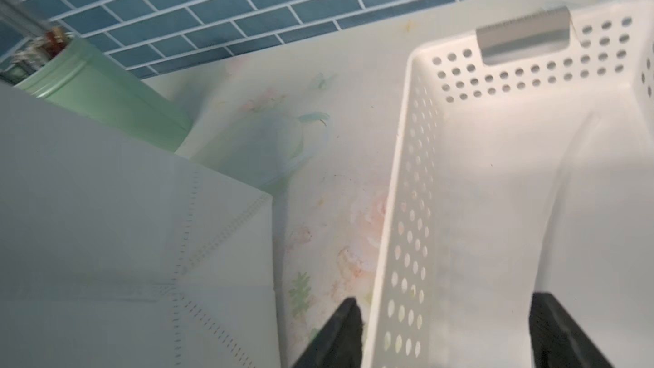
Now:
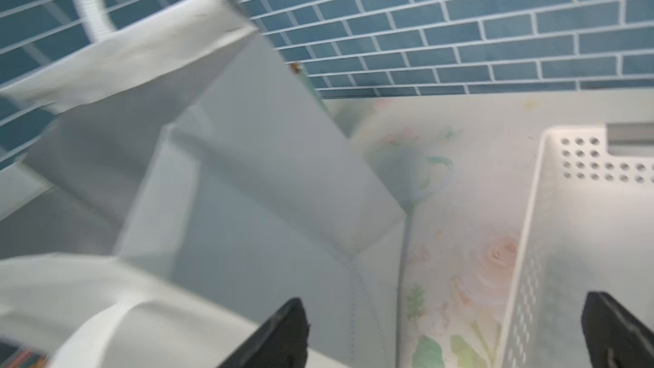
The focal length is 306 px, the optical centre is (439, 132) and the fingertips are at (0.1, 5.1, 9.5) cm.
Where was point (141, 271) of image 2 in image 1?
out of view
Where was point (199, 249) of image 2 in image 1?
out of view
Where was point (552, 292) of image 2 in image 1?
[448, 233]
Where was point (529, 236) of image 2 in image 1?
[399, 186]
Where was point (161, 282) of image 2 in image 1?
out of view
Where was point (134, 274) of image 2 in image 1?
out of view
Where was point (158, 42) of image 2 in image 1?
out of view
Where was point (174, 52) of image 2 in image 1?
out of view
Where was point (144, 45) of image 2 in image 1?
out of view
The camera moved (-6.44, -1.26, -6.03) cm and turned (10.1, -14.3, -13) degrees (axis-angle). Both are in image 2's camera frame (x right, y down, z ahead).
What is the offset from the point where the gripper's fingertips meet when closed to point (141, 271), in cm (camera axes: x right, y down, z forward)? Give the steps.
Same point in image 1: out of view, so can't triangulate
Depth ≈ 13.3 cm
Right of the camera ≈ -13.0 cm
Down from the camera ≈ 5.6 cm
From the fingertips = (right, down, depth) − fingertips = (-13.0, 5.6, 13.3) − (0.1, 5.1, 9.5) = (-13.1, 0.5, 3.8) cm
Is that point where the fingertips would close? no
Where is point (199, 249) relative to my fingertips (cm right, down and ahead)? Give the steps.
Same point in image 1: out of view, so can't triangulate
Depth ≈ 15.9 cm
Right of the camera ≈ -12.5 cm
Down from the camera ≈ 5.6 cm
From the fingertips = (right, down, depth) − fingertips = (-12.5, 5.6, 15.9) − (0.1, 5.1, 9.5) = (-12.6, 0.5, 6.4) cm
Is that point where the fingertips would close? no
